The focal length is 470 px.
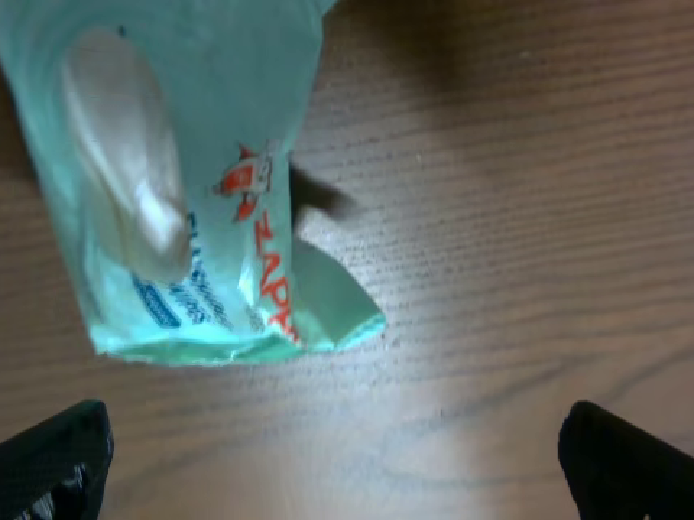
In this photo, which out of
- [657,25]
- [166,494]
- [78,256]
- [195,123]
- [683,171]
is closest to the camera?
[195,123]

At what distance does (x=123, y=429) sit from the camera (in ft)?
0.52

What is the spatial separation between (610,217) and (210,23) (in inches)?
5.20

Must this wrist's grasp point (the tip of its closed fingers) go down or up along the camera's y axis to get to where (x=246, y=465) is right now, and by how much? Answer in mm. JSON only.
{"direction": "down", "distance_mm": 46}

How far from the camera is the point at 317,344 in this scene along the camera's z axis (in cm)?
10.0

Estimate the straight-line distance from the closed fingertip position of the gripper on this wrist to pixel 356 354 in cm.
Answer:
6.5

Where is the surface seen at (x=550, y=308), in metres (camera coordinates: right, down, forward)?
(0.070, 0.017, 0.164)

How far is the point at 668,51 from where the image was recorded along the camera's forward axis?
12.4cm

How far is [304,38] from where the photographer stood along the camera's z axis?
0.248ft

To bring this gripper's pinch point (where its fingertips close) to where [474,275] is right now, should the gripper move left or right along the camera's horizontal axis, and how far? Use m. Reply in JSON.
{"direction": "right", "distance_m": 0.044}

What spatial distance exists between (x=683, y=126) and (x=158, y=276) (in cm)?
14.7

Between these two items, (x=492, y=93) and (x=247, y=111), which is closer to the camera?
(x=247, y=111)

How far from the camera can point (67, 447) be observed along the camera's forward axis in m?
0.08

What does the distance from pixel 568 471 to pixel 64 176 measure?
112 millimetres

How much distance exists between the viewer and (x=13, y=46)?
7.1cm

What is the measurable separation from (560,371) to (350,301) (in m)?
0.12

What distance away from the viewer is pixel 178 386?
15.3 centimetres

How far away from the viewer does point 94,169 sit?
3.07 inches

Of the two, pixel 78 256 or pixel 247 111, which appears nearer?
pixel 247 111

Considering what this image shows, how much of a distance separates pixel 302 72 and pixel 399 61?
0.04 metres

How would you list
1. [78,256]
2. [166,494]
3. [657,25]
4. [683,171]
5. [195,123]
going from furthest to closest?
[166,494], [683,171], [657,25], [78,256], [195,123]

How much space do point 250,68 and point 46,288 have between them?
0.10 meters

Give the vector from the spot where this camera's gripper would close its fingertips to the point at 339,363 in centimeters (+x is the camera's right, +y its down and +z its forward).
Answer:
(0.1, 0.1, 6.5)

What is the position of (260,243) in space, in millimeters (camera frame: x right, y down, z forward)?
(-15, -3, 84)

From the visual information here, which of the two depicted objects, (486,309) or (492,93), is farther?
(486,309)

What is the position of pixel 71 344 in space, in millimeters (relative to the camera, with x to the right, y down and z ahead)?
(-83, 25, 138)

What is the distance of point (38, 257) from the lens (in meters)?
0.12
